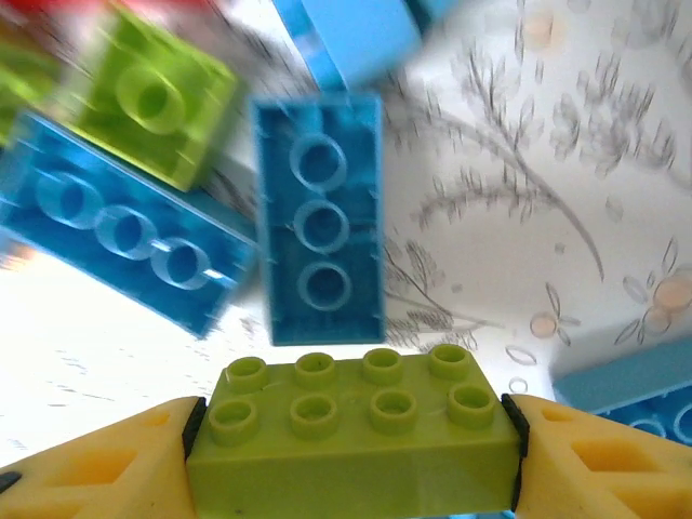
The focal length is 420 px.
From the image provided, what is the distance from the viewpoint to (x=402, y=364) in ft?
0.298

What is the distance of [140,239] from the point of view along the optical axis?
11.1 cm

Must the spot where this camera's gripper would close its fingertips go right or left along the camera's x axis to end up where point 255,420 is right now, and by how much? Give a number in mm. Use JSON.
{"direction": "left", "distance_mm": 18}

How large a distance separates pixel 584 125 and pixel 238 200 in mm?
106

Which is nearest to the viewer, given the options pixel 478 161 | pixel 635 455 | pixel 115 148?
pixel 635 455

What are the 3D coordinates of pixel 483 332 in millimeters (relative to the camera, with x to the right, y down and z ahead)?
(44, 24, 137)

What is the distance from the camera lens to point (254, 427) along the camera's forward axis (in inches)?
3.03

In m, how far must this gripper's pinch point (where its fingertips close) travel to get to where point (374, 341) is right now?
0.029

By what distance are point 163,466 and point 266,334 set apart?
6.8cm

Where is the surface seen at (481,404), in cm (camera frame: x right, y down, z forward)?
(2.6, 2.9, 8.3)

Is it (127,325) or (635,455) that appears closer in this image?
(635,455)

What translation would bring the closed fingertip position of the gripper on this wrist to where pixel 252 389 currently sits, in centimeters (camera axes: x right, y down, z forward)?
(-2.2, -0.8, -0.4)

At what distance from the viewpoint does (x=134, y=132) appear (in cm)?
10.8

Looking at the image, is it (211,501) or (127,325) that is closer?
(211,501)

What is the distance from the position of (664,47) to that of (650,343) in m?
0.091

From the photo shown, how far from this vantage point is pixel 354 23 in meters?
0.089

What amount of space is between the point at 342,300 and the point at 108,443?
60 mm

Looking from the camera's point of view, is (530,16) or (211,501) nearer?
(211,501)

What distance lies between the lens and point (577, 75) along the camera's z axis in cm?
12.1

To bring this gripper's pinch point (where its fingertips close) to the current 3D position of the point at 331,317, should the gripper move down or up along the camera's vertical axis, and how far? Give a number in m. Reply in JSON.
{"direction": "up", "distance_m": 0.019}

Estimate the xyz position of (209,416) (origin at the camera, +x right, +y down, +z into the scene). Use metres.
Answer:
(-0.026, 0.029, 0.078)

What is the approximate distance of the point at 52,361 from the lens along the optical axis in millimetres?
141

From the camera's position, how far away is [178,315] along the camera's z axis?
0.371 ft

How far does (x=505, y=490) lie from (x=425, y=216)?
0.077 m

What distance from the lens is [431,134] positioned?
124 millimetres

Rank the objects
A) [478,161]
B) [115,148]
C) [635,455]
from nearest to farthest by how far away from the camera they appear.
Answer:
[635,455]
[115,148]
[478,161]

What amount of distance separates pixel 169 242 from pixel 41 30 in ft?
0.241
